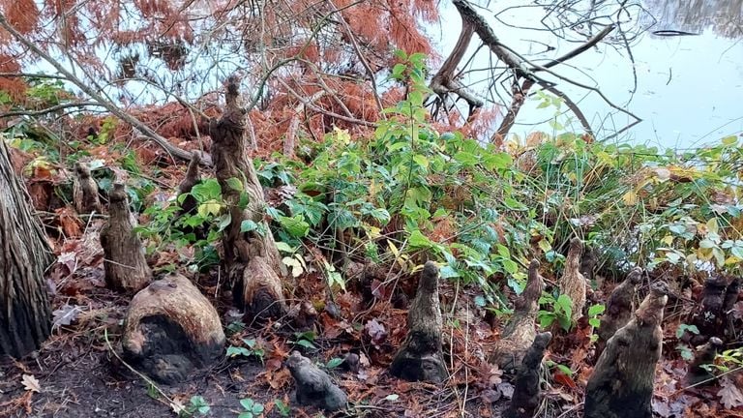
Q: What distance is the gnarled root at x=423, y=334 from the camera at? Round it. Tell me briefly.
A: Somewhere near 1.9 metres.
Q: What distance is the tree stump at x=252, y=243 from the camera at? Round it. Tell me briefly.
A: Somewhere near 2.1 metres.
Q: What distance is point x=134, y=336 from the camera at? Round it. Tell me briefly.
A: Somewhere near 1.8 metres.
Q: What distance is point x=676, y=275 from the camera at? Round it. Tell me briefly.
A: Somewhere near 2.6 metres.
